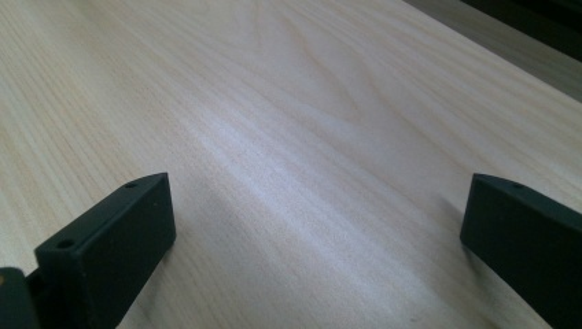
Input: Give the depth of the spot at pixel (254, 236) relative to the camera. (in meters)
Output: 0.121 meters
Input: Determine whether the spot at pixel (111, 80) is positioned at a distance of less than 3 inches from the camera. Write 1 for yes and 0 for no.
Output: 0
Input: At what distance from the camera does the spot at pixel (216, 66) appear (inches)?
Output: 6.5 inches
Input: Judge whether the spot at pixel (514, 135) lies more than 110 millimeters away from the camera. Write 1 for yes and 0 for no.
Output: 1
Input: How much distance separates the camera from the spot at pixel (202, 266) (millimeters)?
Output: 104 millimeters
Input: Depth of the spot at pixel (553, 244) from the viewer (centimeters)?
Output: 6.6 centimeters
